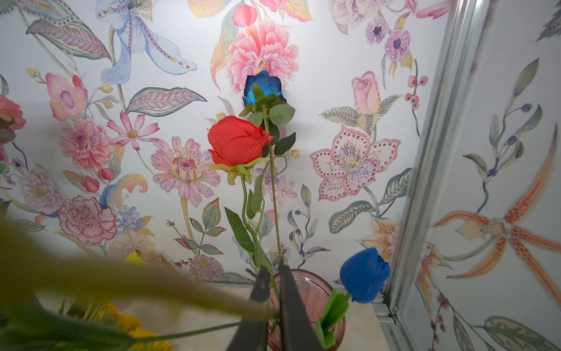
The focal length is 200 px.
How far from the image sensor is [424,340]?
1.307 feet

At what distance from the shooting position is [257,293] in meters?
0.075

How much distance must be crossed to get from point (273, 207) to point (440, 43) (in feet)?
1.340

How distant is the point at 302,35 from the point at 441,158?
318 millimetres

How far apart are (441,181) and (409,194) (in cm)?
6.2

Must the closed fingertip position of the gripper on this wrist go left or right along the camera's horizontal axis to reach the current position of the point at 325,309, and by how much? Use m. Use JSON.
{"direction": "right", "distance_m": 0.054}

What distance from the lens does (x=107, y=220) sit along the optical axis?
1.580 ft

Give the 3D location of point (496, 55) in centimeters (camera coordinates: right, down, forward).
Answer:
(31.2, -14.6, 27.3)

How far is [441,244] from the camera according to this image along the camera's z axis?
362mm

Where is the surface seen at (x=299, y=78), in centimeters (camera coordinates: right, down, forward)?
(4.6, -15.2, 35.6)

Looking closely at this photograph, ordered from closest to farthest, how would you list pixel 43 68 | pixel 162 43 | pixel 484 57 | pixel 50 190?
pixel 484 57 → pixel 162 43 → pixel 43 68 → pixel 50 190

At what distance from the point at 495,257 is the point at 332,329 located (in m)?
0.255

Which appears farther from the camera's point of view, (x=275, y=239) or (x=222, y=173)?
(x=275, y=239)

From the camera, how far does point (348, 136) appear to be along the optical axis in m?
0.383

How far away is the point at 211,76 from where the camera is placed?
36.5 cm

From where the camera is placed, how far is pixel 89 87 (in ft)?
1.262

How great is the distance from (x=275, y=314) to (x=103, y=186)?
54.8 centimetres

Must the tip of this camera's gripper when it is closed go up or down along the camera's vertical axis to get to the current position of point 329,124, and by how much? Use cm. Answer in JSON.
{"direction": "up", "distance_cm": 12.9}

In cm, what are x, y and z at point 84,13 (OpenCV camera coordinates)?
(-33.5, -25.5, 34.6)

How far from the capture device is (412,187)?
0.396 metres

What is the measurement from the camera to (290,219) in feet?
1.473

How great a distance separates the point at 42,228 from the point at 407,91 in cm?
89.5

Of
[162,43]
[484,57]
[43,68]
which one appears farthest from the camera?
[43,68]

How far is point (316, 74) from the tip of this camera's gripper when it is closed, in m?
0.339

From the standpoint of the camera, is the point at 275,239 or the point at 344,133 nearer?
the point at 344,133

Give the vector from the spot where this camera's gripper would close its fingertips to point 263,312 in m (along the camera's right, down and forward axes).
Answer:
(-0.004, -0.005, -0.028)

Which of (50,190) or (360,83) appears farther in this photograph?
(50,190)
